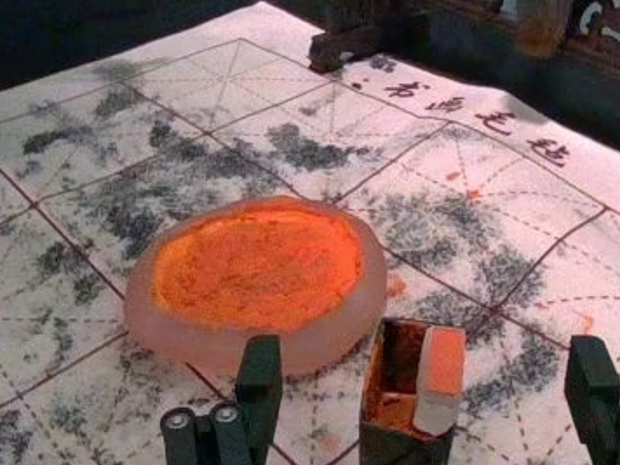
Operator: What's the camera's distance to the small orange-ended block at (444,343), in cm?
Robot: Roughly 18.2 cm.
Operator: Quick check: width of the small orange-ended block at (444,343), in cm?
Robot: Roughly 1.1 cm.
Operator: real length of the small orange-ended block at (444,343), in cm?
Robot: I'd put the small orange-ended block at (444,343) at 2.8 cm.
